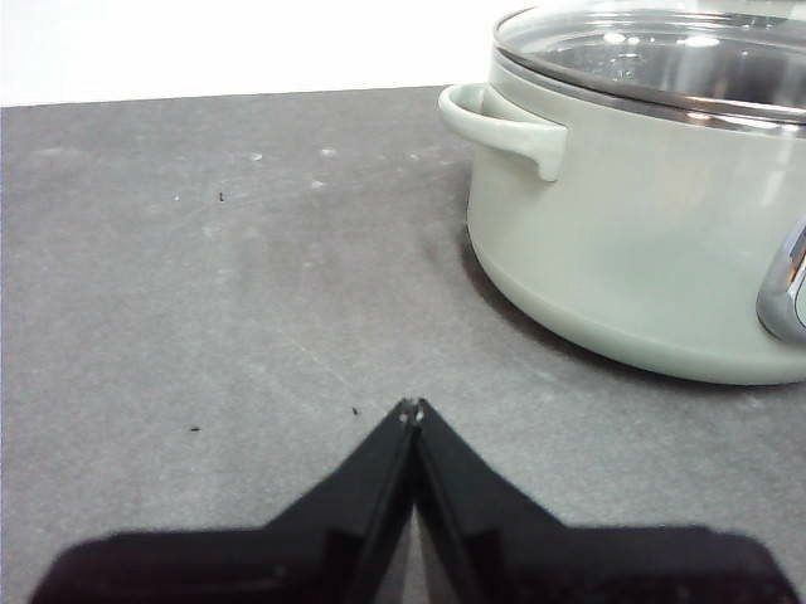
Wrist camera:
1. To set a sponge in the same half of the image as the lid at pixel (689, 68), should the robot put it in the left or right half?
right
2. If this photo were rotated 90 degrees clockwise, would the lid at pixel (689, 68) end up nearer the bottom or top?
bottom
